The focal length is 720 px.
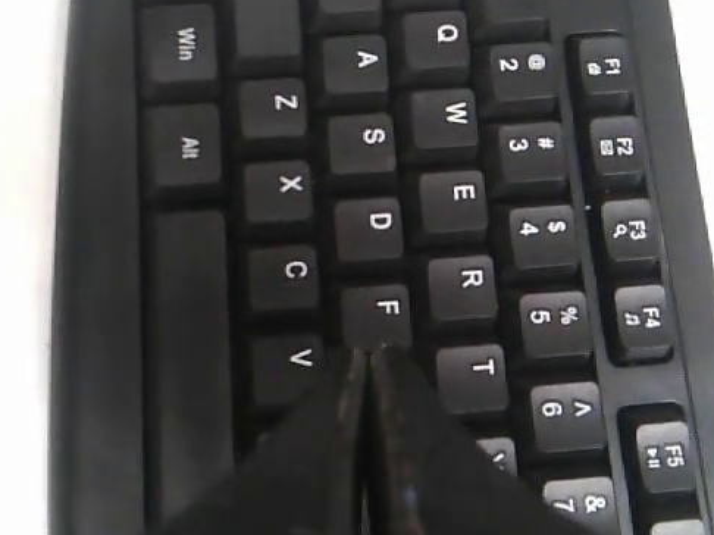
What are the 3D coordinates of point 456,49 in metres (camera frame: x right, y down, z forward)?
(0.023, -0.050, 0.164)

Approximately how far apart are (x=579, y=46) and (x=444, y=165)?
4.2 centimetres

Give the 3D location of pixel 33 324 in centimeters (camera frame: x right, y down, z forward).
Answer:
(-7.3, 1.3, 16.6)

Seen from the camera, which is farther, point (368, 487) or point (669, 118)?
point (669, 118)

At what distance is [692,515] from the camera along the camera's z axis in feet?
0.50

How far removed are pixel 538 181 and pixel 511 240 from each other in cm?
1.5

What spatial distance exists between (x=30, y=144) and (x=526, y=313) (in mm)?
121

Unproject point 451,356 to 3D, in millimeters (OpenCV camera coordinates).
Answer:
(20, 19, 153)

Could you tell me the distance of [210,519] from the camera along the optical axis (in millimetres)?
69

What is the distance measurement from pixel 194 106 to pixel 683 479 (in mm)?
130

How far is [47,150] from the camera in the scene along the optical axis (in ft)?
0.56

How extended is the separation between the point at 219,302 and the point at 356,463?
6.9 centimetres

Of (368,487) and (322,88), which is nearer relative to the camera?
(368,487)

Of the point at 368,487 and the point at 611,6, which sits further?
the point at 611,6

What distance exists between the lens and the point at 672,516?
0.15 meters

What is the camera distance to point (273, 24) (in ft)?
0.53

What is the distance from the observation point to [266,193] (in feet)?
0.51

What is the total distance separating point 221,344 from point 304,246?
0.03 meters

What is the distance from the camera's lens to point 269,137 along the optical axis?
6.25 inches

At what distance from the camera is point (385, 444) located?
0.284 feet

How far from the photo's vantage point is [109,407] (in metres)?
0.15
